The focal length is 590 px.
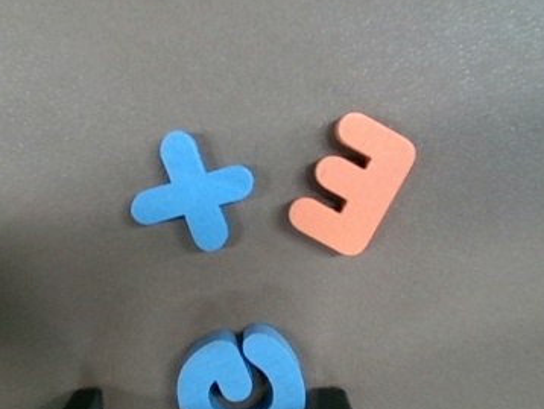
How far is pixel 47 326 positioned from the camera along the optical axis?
150mm

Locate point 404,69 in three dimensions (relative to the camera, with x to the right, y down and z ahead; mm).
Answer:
(33, -34, 147)

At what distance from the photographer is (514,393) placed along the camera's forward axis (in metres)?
0.155

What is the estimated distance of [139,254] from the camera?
15.0cm

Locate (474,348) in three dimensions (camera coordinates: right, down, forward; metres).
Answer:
(0.052, 0.037, 0.153)

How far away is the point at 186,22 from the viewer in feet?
0.476

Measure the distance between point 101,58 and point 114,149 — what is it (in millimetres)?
23

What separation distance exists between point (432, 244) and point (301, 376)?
0.047 m

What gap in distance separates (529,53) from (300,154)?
6.2 cm

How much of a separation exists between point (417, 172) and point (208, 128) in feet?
0.175

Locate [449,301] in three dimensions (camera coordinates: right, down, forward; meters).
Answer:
(0.045, 0.025, 0.152)

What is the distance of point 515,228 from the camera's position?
15.1 centimetres

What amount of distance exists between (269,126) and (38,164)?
59 mm

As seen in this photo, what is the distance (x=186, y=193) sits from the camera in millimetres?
140

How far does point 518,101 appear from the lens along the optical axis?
149 millimetres

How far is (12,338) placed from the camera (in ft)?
0.494

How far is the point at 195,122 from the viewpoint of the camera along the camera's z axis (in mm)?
147

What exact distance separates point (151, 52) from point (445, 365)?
110 mm
